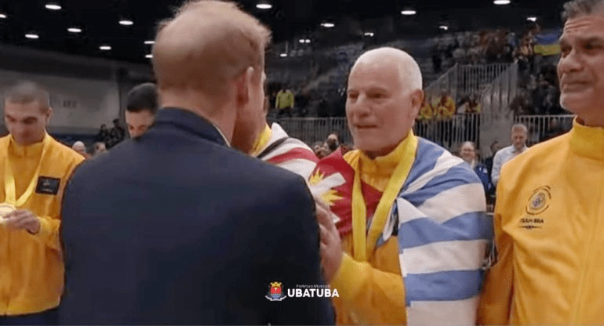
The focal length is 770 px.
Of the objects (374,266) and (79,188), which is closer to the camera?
(79,188)

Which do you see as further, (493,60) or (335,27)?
(335,27)

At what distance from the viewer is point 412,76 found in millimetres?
2137

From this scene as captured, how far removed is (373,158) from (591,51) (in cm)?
62

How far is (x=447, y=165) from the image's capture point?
6.71 ft

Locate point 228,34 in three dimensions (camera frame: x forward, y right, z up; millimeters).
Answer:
(1294, -123, 216)

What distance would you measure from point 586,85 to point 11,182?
2826mm

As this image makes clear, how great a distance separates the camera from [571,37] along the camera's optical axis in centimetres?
192

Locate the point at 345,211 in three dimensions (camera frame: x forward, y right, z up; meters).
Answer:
(2.05, 0.12, -0.13)

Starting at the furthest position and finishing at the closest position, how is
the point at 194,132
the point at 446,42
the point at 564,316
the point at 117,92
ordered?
the point at 117,92 > the point at 446,42 > the point at 564,316 > the point at 194,132

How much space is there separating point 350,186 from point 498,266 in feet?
1.45

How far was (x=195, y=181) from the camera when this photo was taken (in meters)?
1.25

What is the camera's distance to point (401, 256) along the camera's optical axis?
1909 millimetres

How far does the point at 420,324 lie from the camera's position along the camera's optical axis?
6.04 feet

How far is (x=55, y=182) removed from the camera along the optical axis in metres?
3.77

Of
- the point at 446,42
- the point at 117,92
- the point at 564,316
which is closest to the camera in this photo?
the point at 564,316

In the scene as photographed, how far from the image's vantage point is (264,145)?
2066mm

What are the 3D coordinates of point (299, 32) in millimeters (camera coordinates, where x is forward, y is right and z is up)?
(21734, -77, 3668)

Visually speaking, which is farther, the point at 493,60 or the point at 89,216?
the point at 493,60

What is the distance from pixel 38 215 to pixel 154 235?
2.66 metres

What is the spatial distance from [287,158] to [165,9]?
1604cm

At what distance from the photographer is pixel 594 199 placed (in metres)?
1.84

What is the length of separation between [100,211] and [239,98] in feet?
1.01
